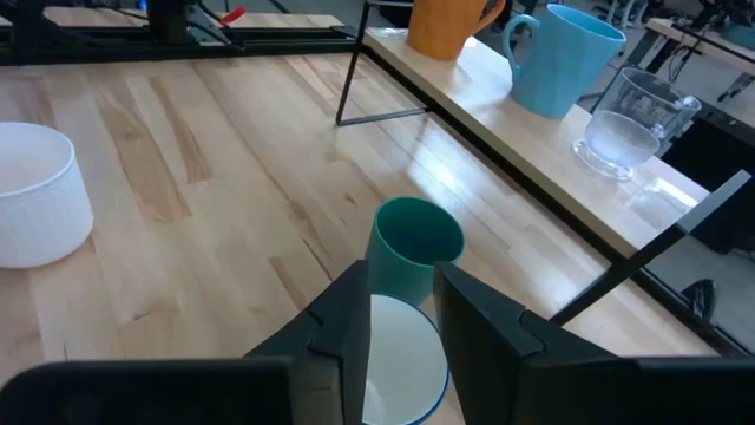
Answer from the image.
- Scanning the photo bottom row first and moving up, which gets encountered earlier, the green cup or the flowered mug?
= the flowered mug
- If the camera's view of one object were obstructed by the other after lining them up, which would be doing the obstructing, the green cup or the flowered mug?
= the flowered mug
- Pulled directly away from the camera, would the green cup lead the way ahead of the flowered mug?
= yes
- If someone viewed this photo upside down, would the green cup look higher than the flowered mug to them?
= no
